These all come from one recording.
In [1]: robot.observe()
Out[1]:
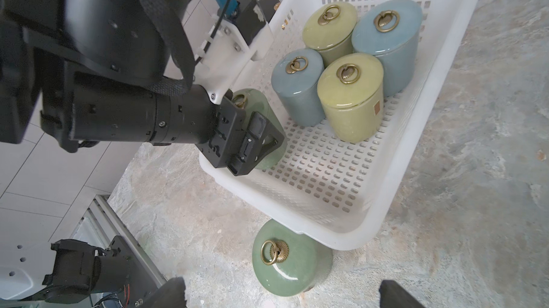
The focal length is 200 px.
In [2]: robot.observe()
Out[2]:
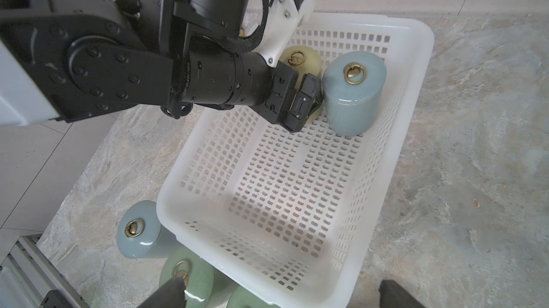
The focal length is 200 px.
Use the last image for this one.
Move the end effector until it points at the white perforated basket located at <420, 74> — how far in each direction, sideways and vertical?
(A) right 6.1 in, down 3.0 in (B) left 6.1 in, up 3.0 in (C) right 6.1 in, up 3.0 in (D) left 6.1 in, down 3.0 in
(C) right 6.1 in, up 3.0 in
